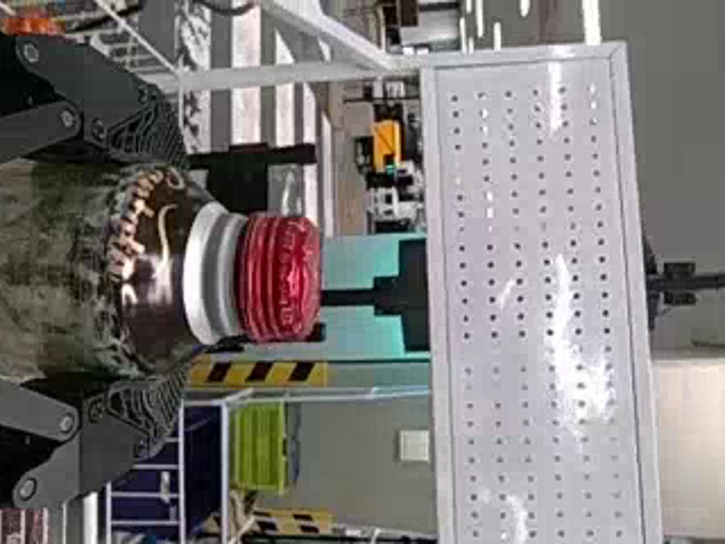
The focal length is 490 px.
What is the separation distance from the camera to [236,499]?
1.83 m

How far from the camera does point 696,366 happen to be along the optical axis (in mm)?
1920

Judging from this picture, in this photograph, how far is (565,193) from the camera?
444 millimetres

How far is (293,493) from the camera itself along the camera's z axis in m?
2.11

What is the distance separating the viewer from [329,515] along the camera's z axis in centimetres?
202.4

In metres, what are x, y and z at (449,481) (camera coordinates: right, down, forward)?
(0.078, 0.188, 0.438)

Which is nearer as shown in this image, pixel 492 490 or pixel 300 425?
pixel 492 490

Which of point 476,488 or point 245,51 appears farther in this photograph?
point 245,51

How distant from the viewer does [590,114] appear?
447mm

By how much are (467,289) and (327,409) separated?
177.6cm

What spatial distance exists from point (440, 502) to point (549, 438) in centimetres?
11.2

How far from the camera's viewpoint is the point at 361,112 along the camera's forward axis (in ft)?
23.26

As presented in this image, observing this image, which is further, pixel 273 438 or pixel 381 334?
pixel 381 334

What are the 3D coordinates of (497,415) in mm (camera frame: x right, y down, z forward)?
(121, 129, 439)

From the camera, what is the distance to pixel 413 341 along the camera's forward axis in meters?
1.45

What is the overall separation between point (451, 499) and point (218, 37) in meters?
3.28

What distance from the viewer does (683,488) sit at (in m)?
1.89

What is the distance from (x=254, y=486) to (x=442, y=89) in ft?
5.60

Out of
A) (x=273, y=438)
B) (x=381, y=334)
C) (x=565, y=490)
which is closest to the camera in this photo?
(x=565, y=490)

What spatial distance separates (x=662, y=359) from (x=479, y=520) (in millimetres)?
1885

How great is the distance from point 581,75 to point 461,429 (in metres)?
0.34

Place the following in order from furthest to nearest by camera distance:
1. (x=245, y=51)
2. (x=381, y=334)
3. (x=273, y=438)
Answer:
1. (x=245, y=51)
2. (x=381, y=334)
3. (x=273, y=438)

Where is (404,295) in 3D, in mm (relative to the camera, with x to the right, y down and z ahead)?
(115, 65, 1348)
